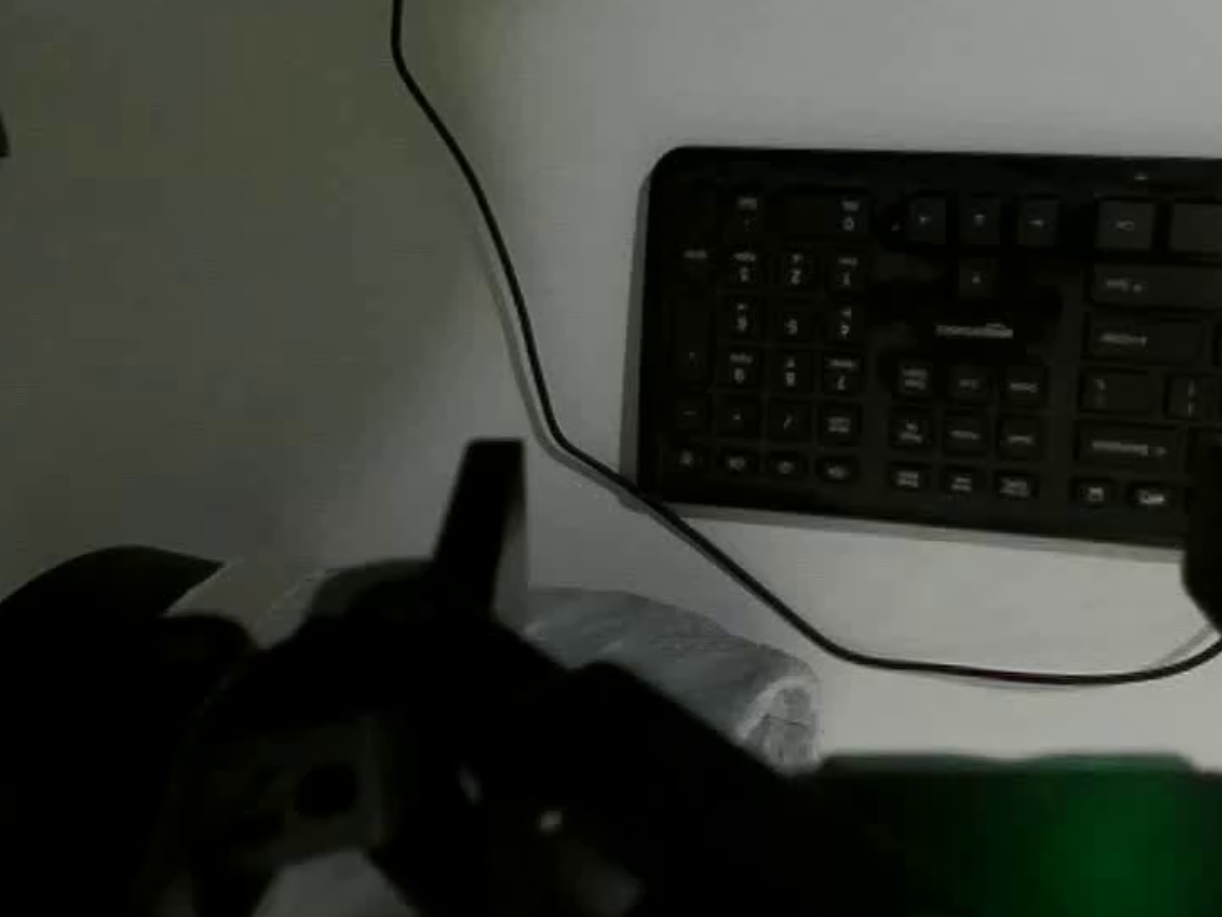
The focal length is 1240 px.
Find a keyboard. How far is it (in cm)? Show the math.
Location: (964, 332)
Edges: (1160, 544), (1172, 160)
Apparent size = √((1172 − 1160)² + (544 − 160)²) = 384 px
Real size ≈ 13.8 cm
Depth = focal length × real size ÷ apparent size = 1240 × 13.8 ÷ 384 = 44.6 cm
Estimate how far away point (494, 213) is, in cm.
51.0
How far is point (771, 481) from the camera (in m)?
0.481
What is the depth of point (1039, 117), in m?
0.449
